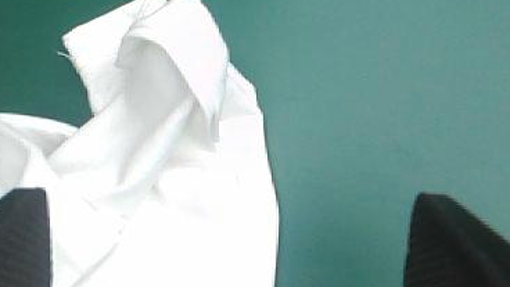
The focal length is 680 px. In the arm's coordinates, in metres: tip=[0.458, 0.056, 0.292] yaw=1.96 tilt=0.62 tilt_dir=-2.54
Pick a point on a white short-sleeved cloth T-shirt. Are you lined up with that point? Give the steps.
White short-sleeved cloth T-shirt: pixel (162, 210)
Going straight down, the gripper lands at: (285, 234)
Gap right in the image ≈ -0.059 m
Gap up in the image ≈ 0.010 m
Image right, in the arm's axes = (cos(yaw), sin(yaw)) = (cos(1.96), sin(1.96)) = (-0.379, 0.925)
Image up, in the arm's axes = (-sin(yaw), cos(yaw)) = (-0.925, -0.379)
Move = gap right * image right + gap up * image up = -0.059 * (-0.379, 0.925) + 0.010 * (-0.925, -0.379) = (0.013, -0.058) m
Goal = tip + move = (0.458, 0.056) + (0.013, -0.058) = (0.471, -0.002) m
Distance to move = sqrt(0.013^2 + (-0.058)^2) = 0.059 m
Lined up (within 0.02 m)? 0.059 >= 0.02, so no
